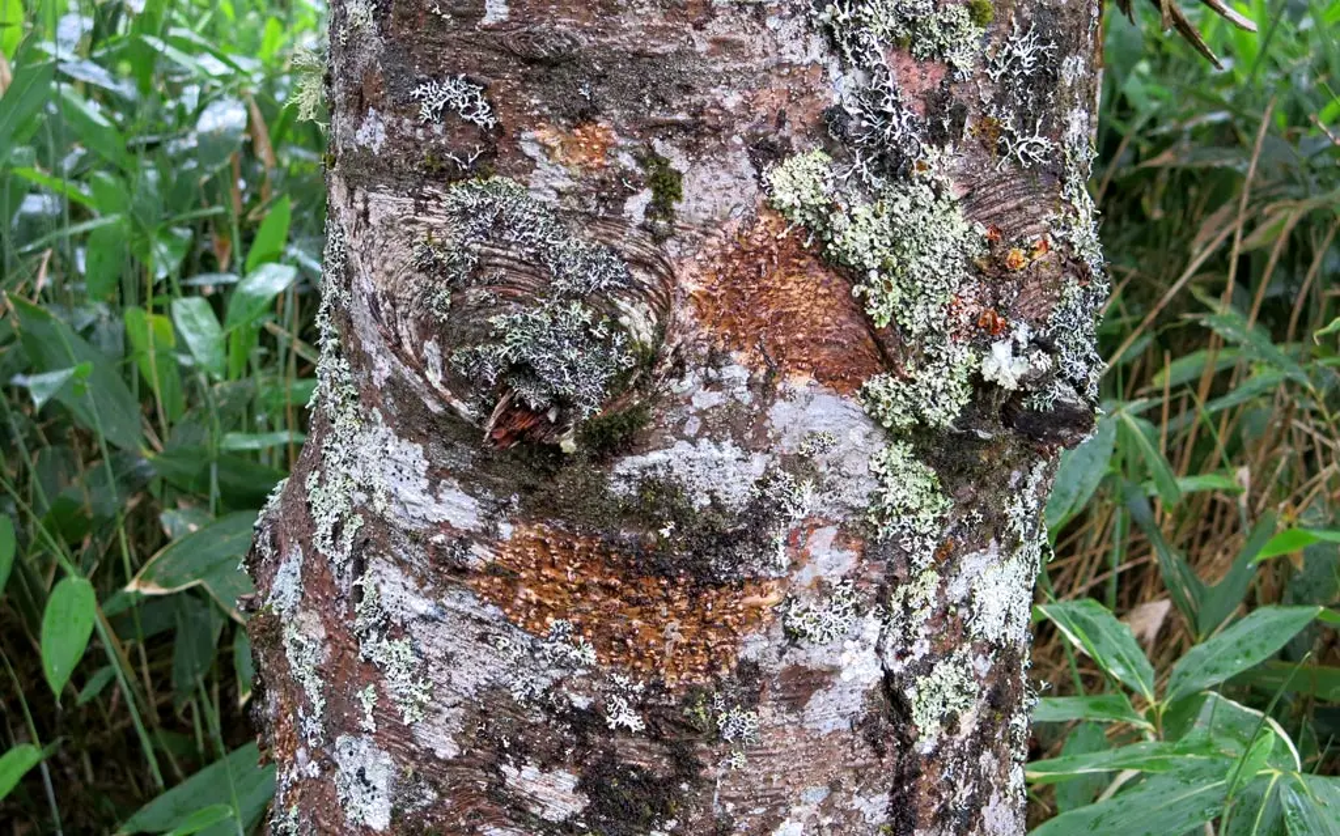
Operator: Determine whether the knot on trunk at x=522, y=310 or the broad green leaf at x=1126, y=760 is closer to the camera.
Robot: knot on trunk
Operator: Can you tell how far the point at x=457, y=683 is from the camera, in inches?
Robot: 26.5
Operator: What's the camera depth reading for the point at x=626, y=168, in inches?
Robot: 24.5
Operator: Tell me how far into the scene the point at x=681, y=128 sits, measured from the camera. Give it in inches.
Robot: 24.5
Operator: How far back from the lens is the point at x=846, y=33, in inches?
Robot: 24.7
